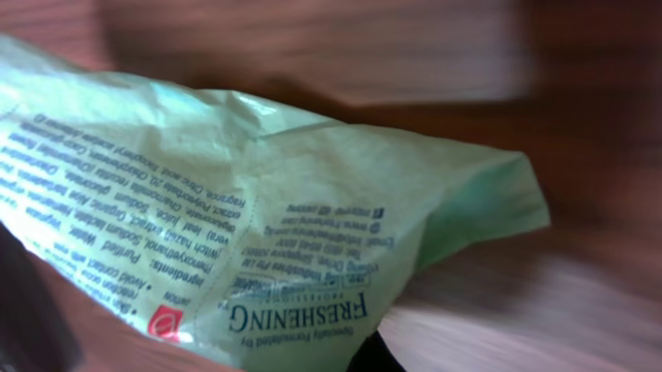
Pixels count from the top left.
Question: How far up or down in the gripper frame must the TCP shift to be aligned with the teal packet in inches? Use signs: + is down.
Answer: -1.3

Question: Gripper needs to go left or right to reach the teal packet?
Answer: left

